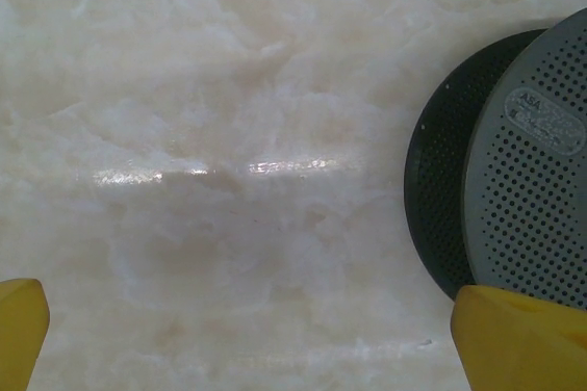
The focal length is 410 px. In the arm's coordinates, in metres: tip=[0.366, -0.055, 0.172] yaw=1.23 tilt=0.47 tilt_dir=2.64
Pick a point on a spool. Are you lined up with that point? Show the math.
Spool: pixel (535, 172)
Where the gripper would land: (228, 212)
Gap right in the picture ≈ 0.143 m
Gap up in the picture ≈ 0.027 m
Picture right, in the arm's axes = (cos(yaw), sin(yaw)) = (cos(1.23), sin(1.23)) = (0.334, 0.942)
Picture up, in the arm's axes = (-sin(yaw), cos(yaw)) = (-0.942, 0.334)
Move = gap right * picture right + gap up * picture up = 0.143 * (0.334, 0.942) + 0.027 * (-0.942, 0.334) = (0.022, 0.144) m
New position = tip + move = (0.366, -0.055) + (0.022, 0.144) = (0.388, 0.089) m
Distance to move = sqrt(0.022^2 + 0.144^2) = 0.146 m
Lined up (within 0.02 m)? 0.146 >= 0.02, so no
